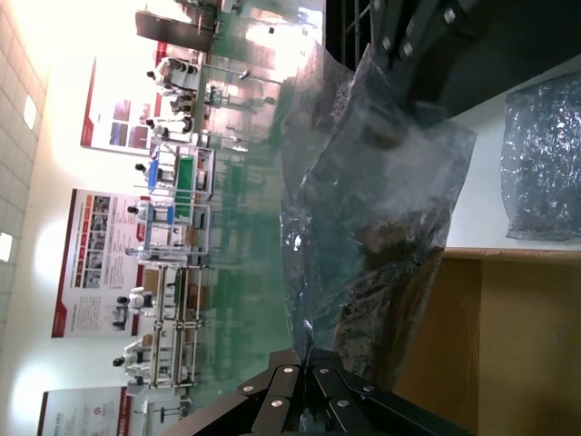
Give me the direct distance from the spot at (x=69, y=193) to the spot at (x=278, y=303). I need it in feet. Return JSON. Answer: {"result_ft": 15.2}
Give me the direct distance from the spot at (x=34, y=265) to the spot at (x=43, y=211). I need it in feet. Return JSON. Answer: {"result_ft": 2.8}
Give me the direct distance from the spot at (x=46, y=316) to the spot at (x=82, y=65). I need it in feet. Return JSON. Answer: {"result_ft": 13.6}
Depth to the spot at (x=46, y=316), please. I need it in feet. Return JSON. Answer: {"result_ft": 18.2}
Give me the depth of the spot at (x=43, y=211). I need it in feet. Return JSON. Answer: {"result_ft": 18.6}
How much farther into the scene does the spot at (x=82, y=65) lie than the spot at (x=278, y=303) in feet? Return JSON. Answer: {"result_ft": 9.8}
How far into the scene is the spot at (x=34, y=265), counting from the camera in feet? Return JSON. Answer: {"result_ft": 18.1}
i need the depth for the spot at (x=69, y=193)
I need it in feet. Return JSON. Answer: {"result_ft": 19.0}
